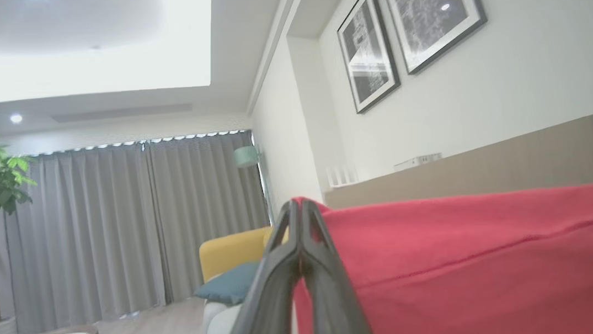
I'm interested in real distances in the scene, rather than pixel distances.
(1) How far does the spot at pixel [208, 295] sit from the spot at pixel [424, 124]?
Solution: Looks like 1.59 m.
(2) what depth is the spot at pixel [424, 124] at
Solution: About 1.36 m from the camera.
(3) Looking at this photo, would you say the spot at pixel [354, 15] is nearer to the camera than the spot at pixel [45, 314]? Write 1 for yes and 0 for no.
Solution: 1
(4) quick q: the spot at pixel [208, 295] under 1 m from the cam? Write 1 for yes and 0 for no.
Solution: 0
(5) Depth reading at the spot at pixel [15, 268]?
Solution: The spot at pixel [15, 268] sits about 2.82 m away.
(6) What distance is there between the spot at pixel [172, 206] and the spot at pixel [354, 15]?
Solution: 3.04 m or so.
